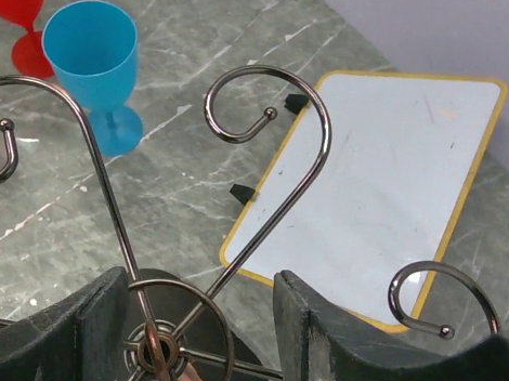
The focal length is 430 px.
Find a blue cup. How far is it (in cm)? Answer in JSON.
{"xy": [90, 36], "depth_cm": 42.2}
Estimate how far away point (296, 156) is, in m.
0.502
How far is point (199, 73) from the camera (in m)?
0.573
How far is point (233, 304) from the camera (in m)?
0.482
